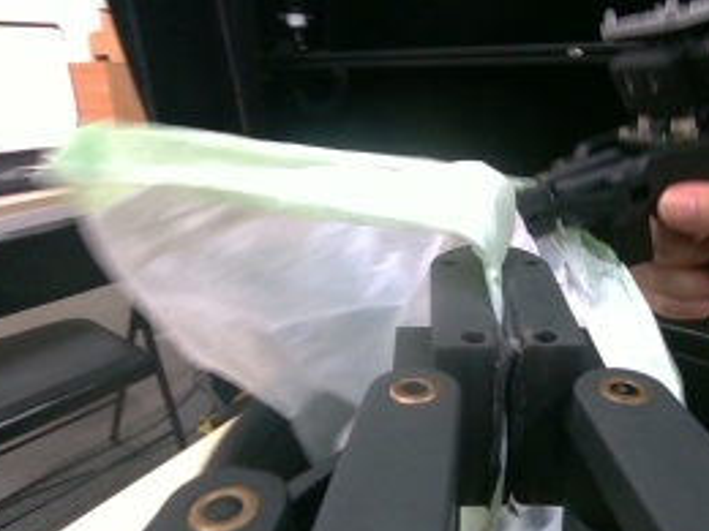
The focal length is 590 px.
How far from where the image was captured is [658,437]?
0.06 meters

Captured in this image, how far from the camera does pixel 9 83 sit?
1.68 meters

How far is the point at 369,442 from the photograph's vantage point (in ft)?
0.21

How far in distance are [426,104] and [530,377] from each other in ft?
4.55

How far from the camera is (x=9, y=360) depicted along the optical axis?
1392 millimetres

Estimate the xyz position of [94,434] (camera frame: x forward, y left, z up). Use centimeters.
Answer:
(179.8, 73.9, -48.5)

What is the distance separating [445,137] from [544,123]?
251 millimetres

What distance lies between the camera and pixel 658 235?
0.27 m

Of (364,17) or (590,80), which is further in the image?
(364,17)

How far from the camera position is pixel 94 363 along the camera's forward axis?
1360mm

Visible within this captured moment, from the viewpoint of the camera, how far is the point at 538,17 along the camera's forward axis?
1.18m

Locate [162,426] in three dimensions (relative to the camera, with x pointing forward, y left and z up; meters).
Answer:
(1.829, 0.560, -0.475)

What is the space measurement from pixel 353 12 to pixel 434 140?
1.268ft

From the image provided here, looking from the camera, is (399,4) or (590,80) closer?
(590,80)

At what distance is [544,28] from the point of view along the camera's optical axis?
1.17 m

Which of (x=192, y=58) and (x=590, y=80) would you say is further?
(x=192, y=58)

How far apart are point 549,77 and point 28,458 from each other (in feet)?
5.42

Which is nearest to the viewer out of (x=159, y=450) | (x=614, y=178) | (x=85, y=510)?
(x=614, y=178)

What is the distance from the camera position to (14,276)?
1164 millimetres

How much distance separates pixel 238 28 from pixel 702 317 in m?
1.44

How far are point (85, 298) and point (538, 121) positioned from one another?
1.24 meters

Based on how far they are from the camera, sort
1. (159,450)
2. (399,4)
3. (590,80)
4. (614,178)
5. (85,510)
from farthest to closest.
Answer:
(159,450) > (85,510) > (399,4) > (590,80) > (614,178)

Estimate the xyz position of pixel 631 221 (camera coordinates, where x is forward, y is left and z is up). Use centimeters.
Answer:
(24.3, -12.0, 1.9)
